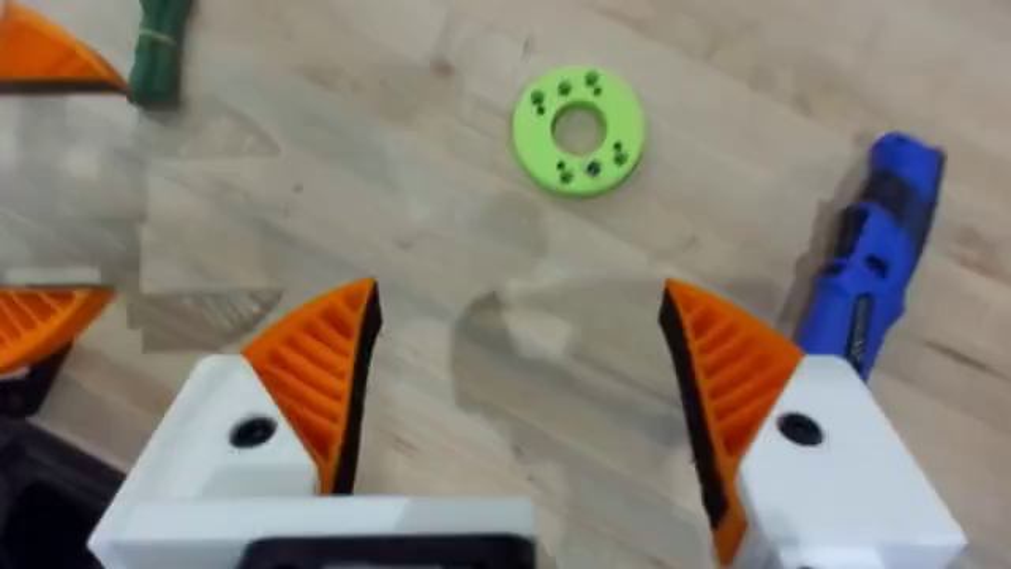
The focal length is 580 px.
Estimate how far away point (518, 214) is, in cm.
40.7
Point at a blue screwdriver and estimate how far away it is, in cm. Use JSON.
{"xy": [877, 252], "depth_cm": 36.5}
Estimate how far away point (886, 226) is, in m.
0.367
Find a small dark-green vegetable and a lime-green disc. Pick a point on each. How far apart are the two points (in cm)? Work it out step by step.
Small dark-green vegetable: pixel (158, 57), depth ≈ 39.8 cm
Lime-green disc: pixel (577, 130), depth ≈ 40.2 cm
Offset in the image plane ≈ 29.3 cm
Depth offset = 40.2 - 39.8 = 0.4 cm
Straight-line distance = √(offset in the image plane² + depth offset²) = √(29.3² + 0.4²) = 29.3 cm
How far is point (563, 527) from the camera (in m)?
0.405
